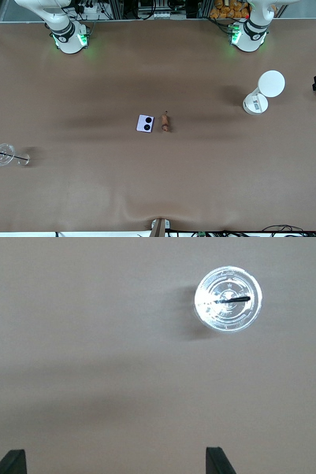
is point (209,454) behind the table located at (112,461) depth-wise no
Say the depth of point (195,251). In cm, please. roughly 58.2 cm
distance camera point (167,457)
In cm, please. roughly 61.8 cm
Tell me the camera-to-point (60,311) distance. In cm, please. roughly 58.6 cm
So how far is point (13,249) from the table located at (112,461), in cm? roughly 46.7 cm
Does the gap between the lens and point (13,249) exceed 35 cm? yes
